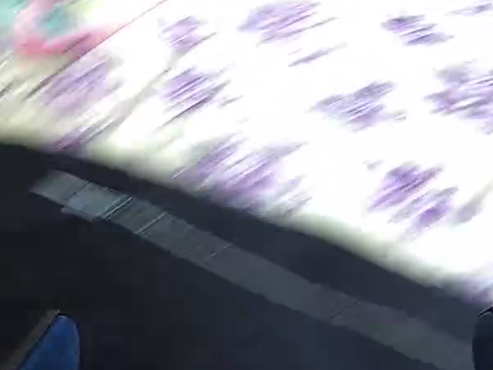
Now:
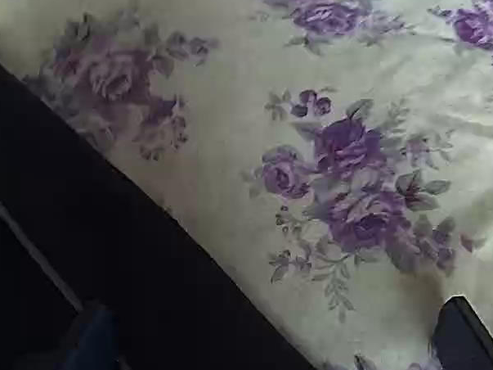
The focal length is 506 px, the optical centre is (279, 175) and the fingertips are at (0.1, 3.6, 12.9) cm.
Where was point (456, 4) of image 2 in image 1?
[430, 90]
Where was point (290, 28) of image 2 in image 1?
[339, 127]
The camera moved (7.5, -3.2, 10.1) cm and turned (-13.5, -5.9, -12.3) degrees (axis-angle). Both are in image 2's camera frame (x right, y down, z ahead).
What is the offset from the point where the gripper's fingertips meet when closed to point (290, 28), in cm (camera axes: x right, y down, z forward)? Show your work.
Match in image 1: (339, 127)
Lens distortion: small
Corrected for the turn = (339, 127) rotated by (13.5, 5.9, 12.3) degrees = (420, 21)
Parallax in x = 420 − 290 = 130 px
Pixels from centre = 420 − 279 = 141 px
Depth = (focal length × move right − pixels from centre × move ahead) / parallax = (506 × 7.5 − 141 × 10.1) / 130 = (3795 − 1424.1) / 130 = 2370.9 / 130 = 18.2 cm
Right of the camera ≈ 0.4 cm
Down from the camera ≈ -5.5 cm
From the fingertips = (right, down, depth) − fingertips = (0.4, -5.5, 18.2) − (0.1, 3.6, 12.9) = (0.3, -9.1, 5.3) cm
Would the fingertips close on that exact spot? no
